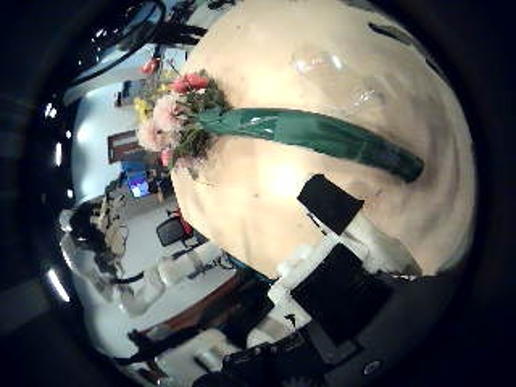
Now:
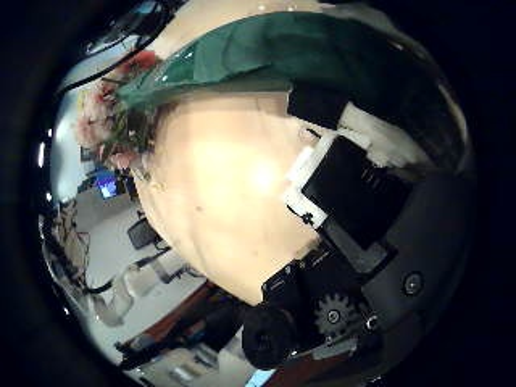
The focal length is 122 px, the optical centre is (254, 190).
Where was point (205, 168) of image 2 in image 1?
[265, 169]
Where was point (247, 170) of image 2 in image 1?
[296, 170]
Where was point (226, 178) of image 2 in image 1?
[281, 175]
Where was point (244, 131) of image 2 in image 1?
[295, 148]
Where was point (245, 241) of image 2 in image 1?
[291, 218]
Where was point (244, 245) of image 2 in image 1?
[289, 222]
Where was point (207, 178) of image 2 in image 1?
[265, 176]
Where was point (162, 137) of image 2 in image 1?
[220, 146]
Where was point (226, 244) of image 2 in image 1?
[274, 223]
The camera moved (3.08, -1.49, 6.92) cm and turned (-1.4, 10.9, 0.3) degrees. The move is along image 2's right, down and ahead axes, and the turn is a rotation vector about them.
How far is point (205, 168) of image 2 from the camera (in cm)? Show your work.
In image 1: (265, 169)
Lens distortion: small
Corrected for the turn = (265, 169) rotated by (1.4, -10.9, -0.3) degrees = (242, 166)
Disparity in x = 242 - 205 = 37 px
Pixels from centre = 242 - 254 = -12 px
Depth = (focal length * move right - pixels from centre * move ahead) / disparity = (122 * 3.08 - (-12) * 6.92) / 37 = (375.76 - (-83.04)) / 37 = 458.8 / 37 = 12.4 cm
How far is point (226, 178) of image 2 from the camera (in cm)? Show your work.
In image 1: (281, 175)
Lens distortion: small
Corrected for the turn = (281, 175) rotated by (1.4, -10.9, -0.3) degrees = (257, 172)
Disparity in x = 257 - 226 = 31 px
Pixels from centre = 257 - 254 = 3 px
Depth = (focal length * move right - pixels from centre * move ahead) / disparity = (122 * 3.08 - 3 * 6.92) / 31 = (375.76 - 20.76) / 31 = 355 / 31 = 11.5 cm
